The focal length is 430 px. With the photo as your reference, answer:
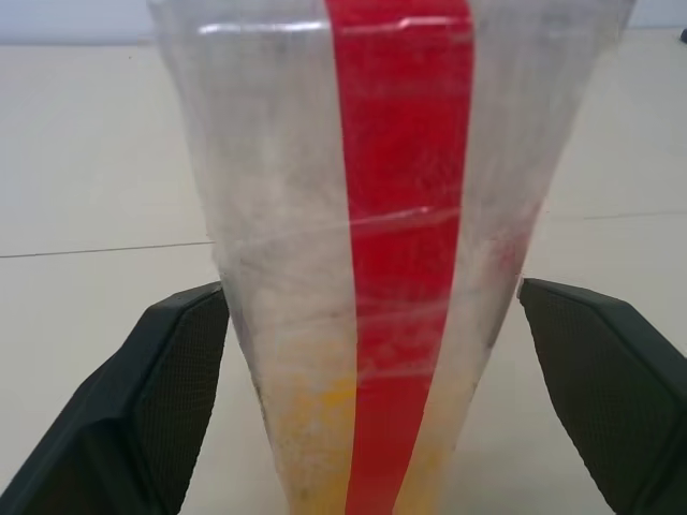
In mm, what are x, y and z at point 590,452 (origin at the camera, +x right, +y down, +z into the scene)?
(43, 33, 74)

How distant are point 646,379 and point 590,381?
13mm

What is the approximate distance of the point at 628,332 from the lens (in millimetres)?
69

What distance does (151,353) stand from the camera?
6.5cm

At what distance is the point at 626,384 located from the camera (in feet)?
0.22

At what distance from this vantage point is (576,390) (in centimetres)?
7.8

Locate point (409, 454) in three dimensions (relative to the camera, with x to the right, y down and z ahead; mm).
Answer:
(12, 37, 83)

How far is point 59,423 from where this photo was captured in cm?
5.7

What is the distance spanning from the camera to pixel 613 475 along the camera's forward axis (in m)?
0.07

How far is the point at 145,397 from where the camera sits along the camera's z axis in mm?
60

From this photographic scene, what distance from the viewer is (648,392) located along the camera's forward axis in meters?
0.06

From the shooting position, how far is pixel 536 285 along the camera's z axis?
0.10 metres

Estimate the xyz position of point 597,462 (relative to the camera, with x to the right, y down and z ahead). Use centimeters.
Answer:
(4.3, 3.4, 7.3)
